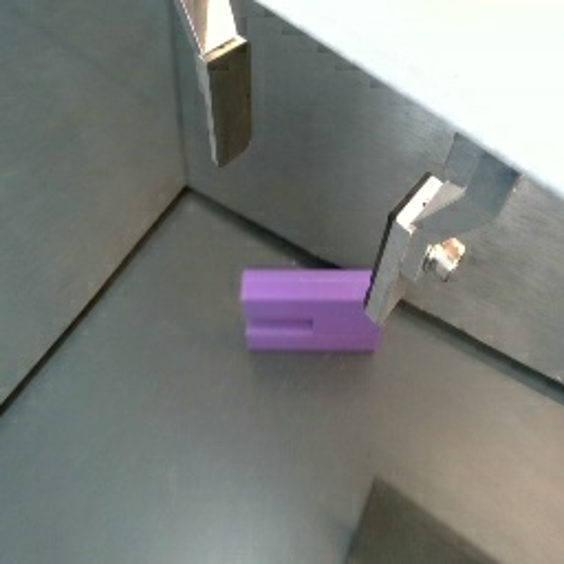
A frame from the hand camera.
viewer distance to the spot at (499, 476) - 0.223 m
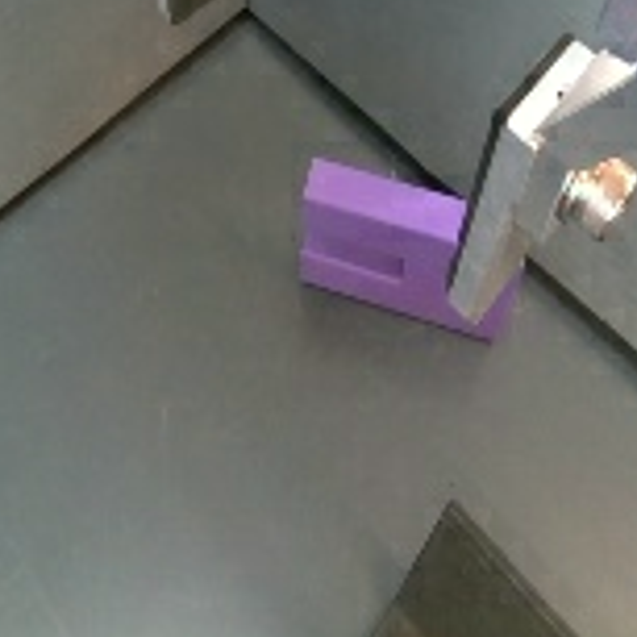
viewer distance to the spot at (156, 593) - 0.274 m
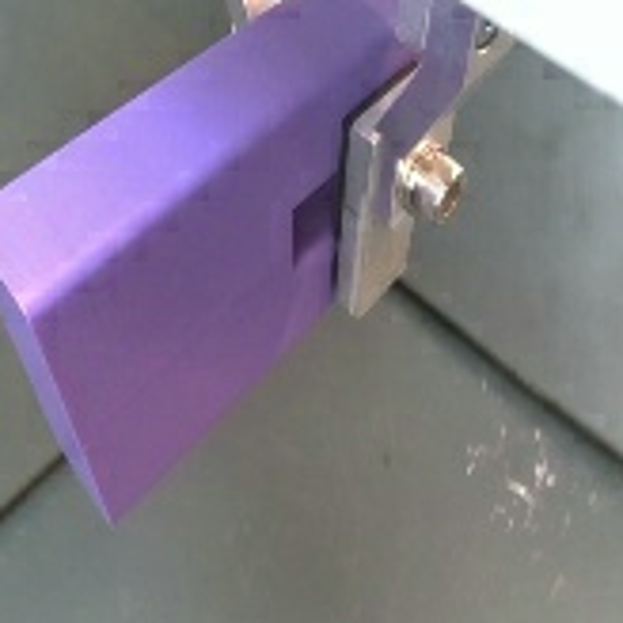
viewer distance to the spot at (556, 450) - 0.306 m
